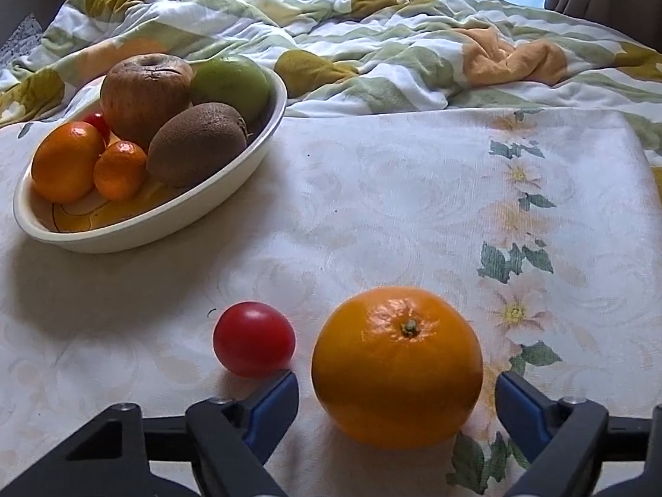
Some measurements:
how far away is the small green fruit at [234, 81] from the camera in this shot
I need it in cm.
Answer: Around 24.2 centimeters.
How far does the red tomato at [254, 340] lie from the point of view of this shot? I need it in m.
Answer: 0.159 meters from the camera.
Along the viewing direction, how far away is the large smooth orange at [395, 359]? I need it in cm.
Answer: 11.5 centimeters.
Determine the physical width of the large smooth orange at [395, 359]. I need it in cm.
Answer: 4.9 centimeters
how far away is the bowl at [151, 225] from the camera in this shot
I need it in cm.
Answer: Somewhere near 19.1 centimeters.
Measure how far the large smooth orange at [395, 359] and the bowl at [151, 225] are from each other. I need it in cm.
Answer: approx 14.7 centimeters
